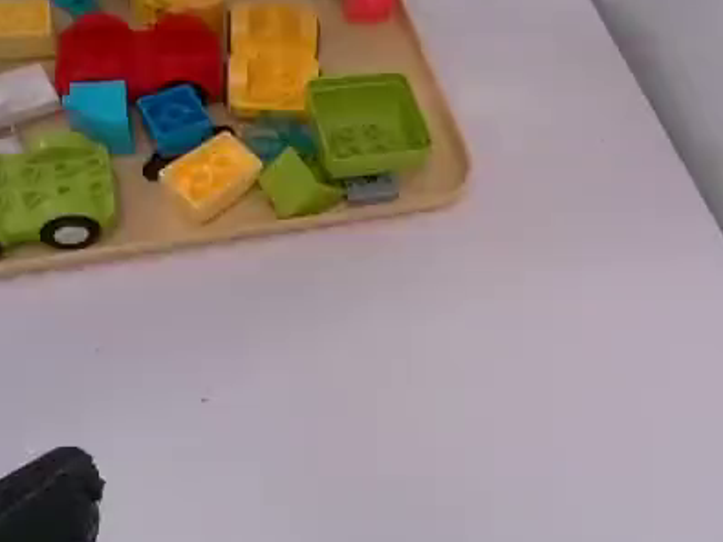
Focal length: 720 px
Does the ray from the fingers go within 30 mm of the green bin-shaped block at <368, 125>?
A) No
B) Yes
A)
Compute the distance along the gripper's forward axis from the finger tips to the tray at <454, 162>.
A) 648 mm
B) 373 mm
B)
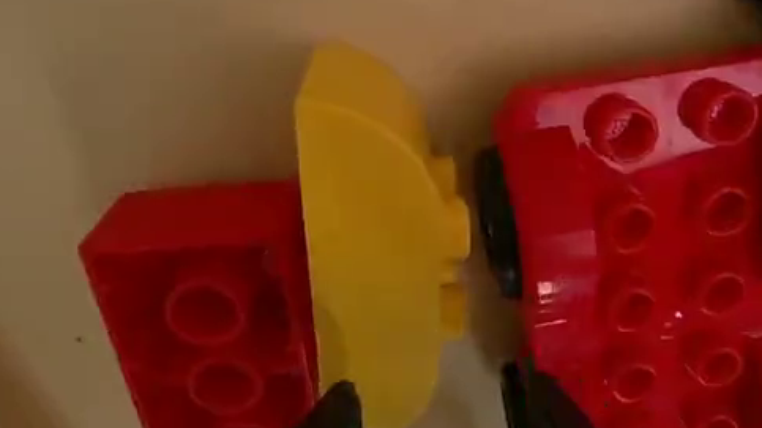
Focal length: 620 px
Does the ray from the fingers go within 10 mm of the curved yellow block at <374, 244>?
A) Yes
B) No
B)
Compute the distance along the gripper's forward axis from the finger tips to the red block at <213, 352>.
8 mm
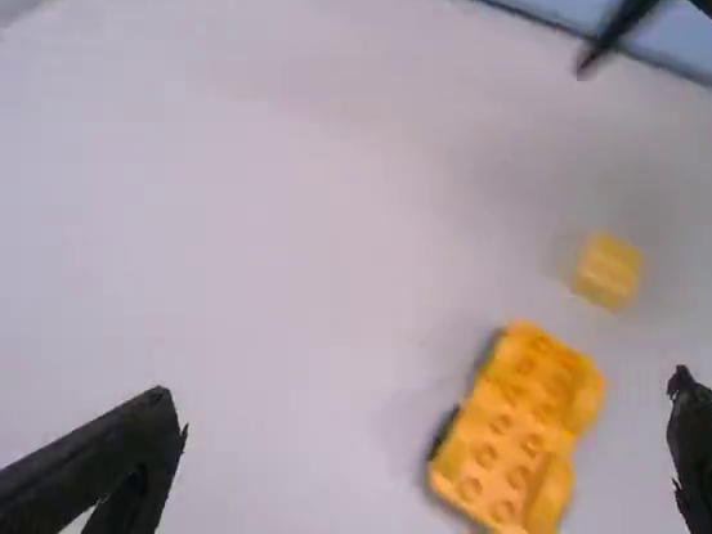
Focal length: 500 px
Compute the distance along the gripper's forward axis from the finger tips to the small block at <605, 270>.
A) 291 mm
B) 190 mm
B)
